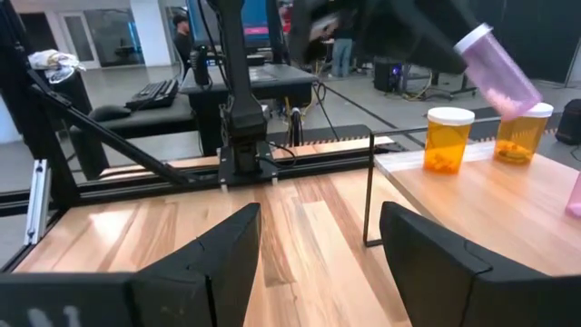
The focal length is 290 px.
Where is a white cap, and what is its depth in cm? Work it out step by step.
Pixel: (448, 116)
Edge pixels: (428, 116), (474, 116)
Size in pixels = 474 - 428 = 46 px
Actual size ≈ 4.5 cm
Distance = focal length · actual size / size in pixels = 290 · 4.5 / 46 = 28.4 cm
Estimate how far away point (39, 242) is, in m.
0.49
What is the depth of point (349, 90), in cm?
498.7
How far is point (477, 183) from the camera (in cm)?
30.7
